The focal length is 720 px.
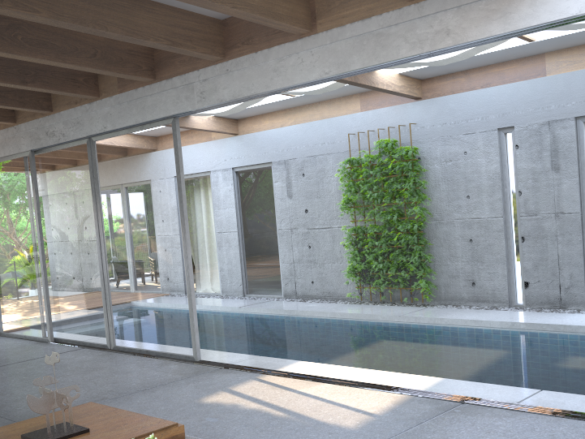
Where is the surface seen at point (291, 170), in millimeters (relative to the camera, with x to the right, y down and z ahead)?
(-9, -849, 12675)

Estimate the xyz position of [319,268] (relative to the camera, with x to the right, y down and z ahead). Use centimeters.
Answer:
(46, 84, 1236)

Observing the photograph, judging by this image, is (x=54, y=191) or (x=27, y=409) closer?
(x=27, y=409)

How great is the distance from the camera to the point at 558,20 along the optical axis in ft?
15.8

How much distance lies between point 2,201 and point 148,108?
4.19 meters

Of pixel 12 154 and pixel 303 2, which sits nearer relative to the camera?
pixel 303 2

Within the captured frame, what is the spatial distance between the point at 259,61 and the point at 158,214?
8.13ft

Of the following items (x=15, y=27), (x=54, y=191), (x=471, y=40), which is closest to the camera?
(x=471, y=40)

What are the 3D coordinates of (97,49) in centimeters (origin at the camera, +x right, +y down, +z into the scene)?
(-197, -173, 751)

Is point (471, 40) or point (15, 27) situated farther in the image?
point (15, 27)

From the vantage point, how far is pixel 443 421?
5117 millimetres

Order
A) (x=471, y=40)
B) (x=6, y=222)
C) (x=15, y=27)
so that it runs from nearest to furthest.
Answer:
(x=471, y=40) < (x=15, y=27) < (x=6, y=222)

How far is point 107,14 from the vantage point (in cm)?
626

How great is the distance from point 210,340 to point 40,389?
521cm

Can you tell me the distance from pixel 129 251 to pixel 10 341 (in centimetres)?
327

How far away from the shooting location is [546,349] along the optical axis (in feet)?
24.3

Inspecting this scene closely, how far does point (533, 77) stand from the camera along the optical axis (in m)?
9.49

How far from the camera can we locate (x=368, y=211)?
37.2 ft

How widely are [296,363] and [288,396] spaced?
4.25 ft

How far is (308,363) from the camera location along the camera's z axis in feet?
24.5

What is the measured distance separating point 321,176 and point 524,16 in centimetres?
736

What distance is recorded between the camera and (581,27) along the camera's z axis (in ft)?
25.8

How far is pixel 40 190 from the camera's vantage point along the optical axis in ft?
34.2
